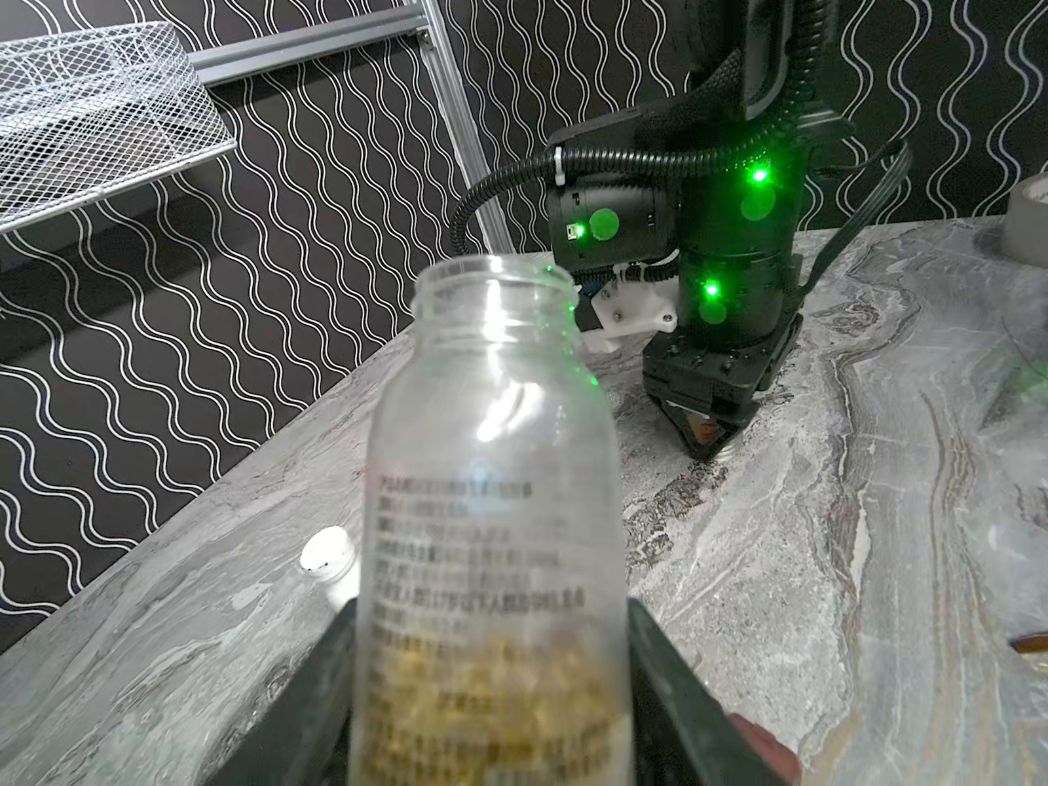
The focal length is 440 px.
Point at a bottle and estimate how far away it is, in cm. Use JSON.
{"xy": [490, 675], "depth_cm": 6.3}
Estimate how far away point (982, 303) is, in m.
0.354
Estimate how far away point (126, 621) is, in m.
0.402
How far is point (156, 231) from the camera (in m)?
0.527
